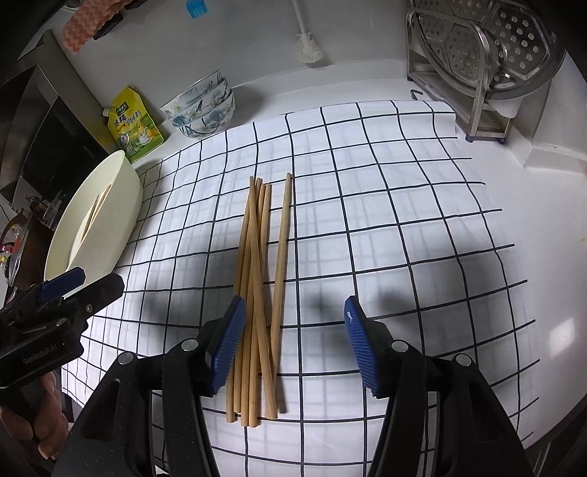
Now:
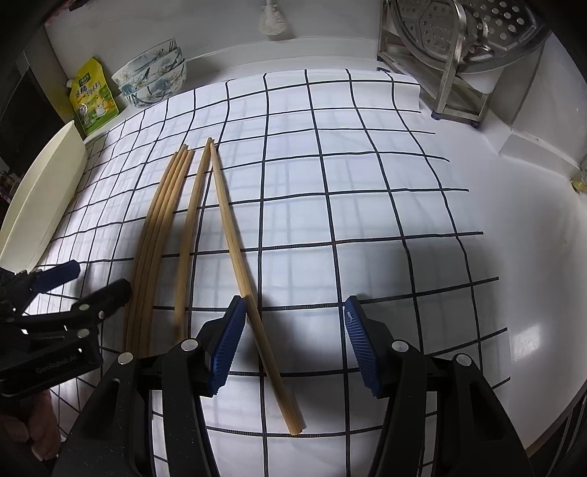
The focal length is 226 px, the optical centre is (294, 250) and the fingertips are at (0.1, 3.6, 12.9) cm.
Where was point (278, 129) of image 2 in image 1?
[344, 163]
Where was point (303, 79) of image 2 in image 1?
[357, 113]
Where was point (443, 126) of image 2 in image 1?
[476, 148]
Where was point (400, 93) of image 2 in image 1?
[440, 121]
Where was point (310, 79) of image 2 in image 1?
[363, 114]
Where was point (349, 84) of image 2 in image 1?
[397, 117]
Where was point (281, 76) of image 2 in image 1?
[336, 110]
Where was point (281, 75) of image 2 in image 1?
[336, 109]
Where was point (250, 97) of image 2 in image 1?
[310, 131]
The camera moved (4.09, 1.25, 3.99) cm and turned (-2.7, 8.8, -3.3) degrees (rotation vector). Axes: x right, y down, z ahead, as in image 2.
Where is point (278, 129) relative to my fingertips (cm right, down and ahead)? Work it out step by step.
Match in image 1: (344, 163)
Lens distortion: too large to triangulate
Estimated depth: about 19.4 cm
Right of the camera: about -1.6 cm
Down from the camera: about -11.6 cm
Offset = (right, down, depth) - fingertips = (-1.6, -11.6, 19.4) - (0.1, 3.6, 12.9) = (-1.7, -15.2, 6.5) cm
If I closed now, would that point be between the fingertips? no
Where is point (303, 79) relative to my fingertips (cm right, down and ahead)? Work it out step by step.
Match in image 1: (357, 113)
Lens distortion: too large to triangulate
Estimated depth: about 19.6 cm
Right of the camera: about 1.0 cm
Down from the camera: about -18.8 cm
Offset = (right, down, depth) - fingertips = (1.0, -18.8, 19.6) - (0.1, 3.6, 12.9) = (0.9, -22.4, 6.7) cm
If I closed now, would that point be between the fingertips? no
